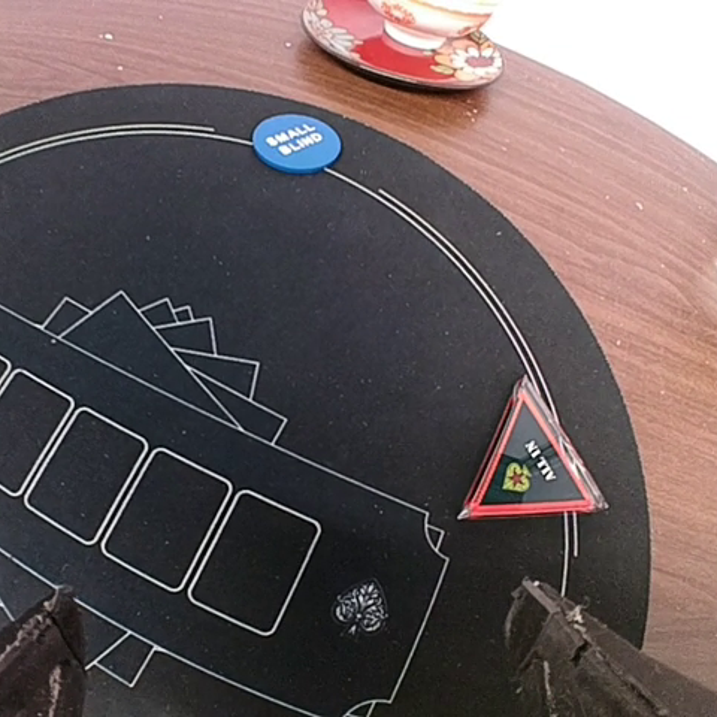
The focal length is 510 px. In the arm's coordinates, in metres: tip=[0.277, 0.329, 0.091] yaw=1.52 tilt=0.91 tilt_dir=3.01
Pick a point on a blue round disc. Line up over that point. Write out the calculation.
Blue round disc: pixel (293, 142)
Where the gripper would land: (280, 618)
Offset right in the picture ≈ 0.007 m
Offset up in the picture ≈ 0.232 m
Picture right, in the arm's axes = (cos(yaw), sin(yaw)) = (cos(1.52), sin(1.52)) = (0.051, 0.999)
Picture up, in the arm's axes = (-sin(yaw), cos(yaw)) = (-0.999, 0.051)
Move = offset right × picture right + offset up × picture up = 0.007 × (0.051, 0.999) + 0.232 × (-0.999, 0.051) = (-0.231, 0.019) m
Target = tip + move = (0.277, 0.329) + (-0.231, 0.019) = (0.046, 0.348) m
Length of the move = √((-0.231)² + 0.019²) = 0.232 m
Lined up already (within 0.02 m)? 0.232 ≥ 0.02, so no
